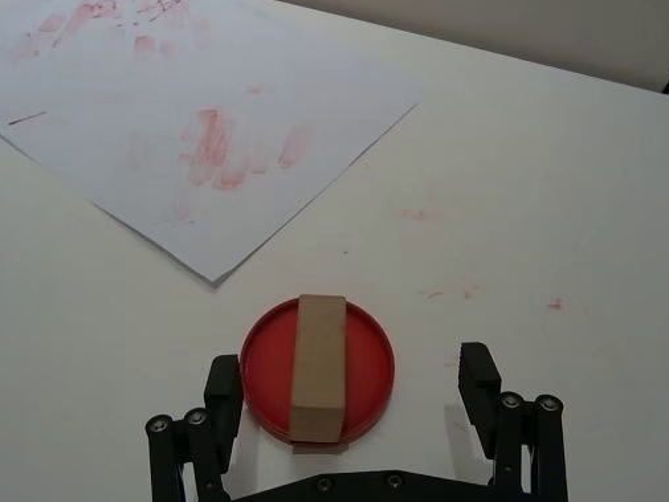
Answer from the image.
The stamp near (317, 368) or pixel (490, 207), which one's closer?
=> stamp near (317, 368)
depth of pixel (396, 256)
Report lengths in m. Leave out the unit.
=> 0.263
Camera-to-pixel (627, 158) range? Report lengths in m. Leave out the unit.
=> 0.318
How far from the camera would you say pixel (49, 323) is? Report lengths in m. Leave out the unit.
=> 0.230
